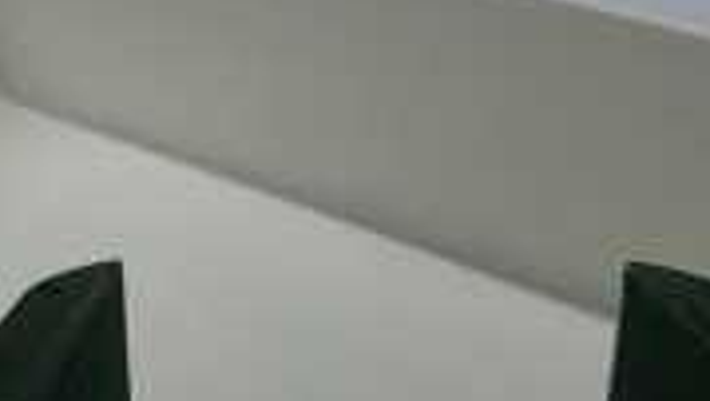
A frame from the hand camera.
| depth to the spot at (608,236) | 0.216 metres |
| Euclidean distance the white tray at (485,129) to the spot at (49,140) | 0.142 metres |
| lens-to-white tray at (485,129) distance | 0.215 metres |
